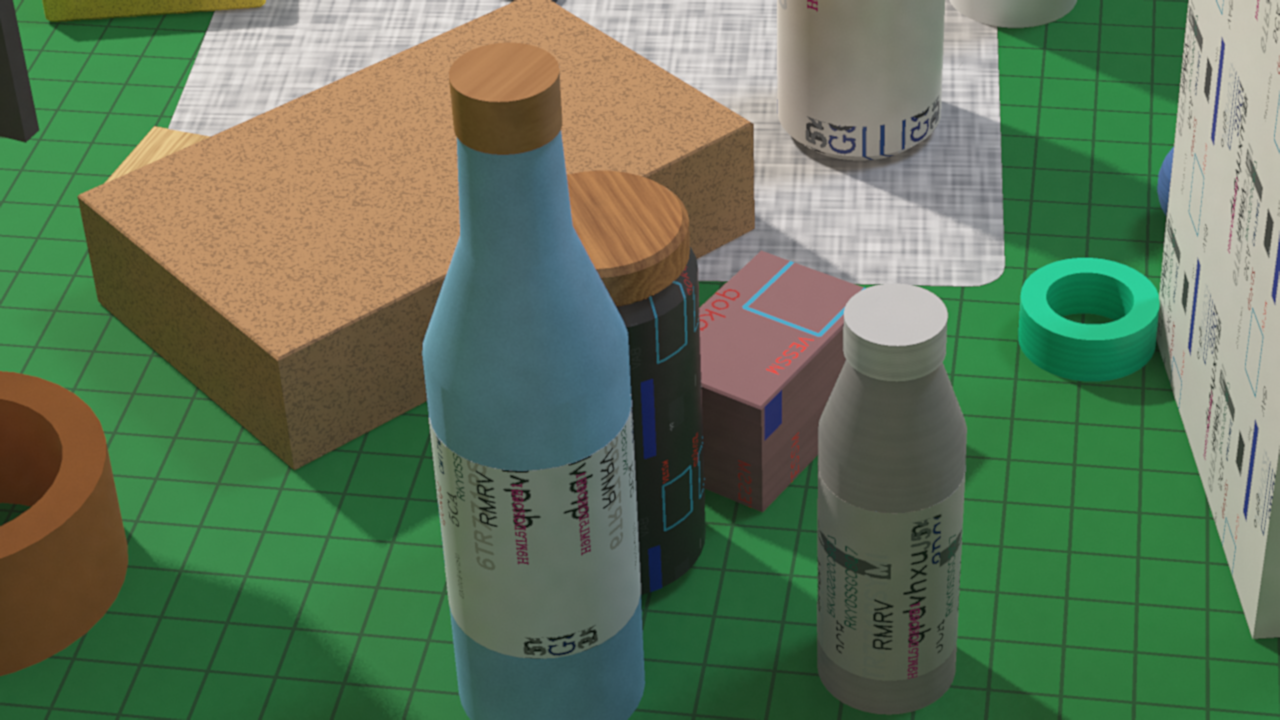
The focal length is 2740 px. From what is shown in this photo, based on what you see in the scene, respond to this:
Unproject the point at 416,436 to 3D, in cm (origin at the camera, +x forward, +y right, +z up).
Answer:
(98.4, -8.0, -2.7)

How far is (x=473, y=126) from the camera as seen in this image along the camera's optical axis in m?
0.737

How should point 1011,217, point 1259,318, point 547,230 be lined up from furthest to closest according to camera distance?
point 1011,217 → point 1259,318 → point 547,230

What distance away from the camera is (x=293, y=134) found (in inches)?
41.35

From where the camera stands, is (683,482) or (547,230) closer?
(547,230)

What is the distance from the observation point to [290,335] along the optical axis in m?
0.950

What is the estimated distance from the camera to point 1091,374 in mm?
993

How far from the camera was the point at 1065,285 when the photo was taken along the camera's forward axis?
3.338 feet

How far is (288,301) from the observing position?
0.966 m

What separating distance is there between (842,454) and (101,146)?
45.1 cm

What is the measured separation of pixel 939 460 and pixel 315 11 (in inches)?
20.03

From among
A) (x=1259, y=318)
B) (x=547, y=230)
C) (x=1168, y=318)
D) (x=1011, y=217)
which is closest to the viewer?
(x=547, y=230)

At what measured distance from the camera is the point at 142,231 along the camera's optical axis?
39.48 inches

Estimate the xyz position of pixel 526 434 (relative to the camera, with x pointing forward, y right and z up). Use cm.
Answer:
(78.1, -3.2, -2.1)

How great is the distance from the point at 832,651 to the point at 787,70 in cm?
31.6

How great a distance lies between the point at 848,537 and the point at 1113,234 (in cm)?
28.7

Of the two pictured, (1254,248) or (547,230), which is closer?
(547,230)

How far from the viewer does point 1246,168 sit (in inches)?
33.80

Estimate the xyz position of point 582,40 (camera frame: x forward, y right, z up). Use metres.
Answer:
(1.097, -0.023, 0.128)

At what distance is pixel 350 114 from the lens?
1060mm

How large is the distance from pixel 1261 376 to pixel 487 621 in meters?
0.252

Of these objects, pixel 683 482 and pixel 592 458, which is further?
pixel 683 482

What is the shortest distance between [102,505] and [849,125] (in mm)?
354
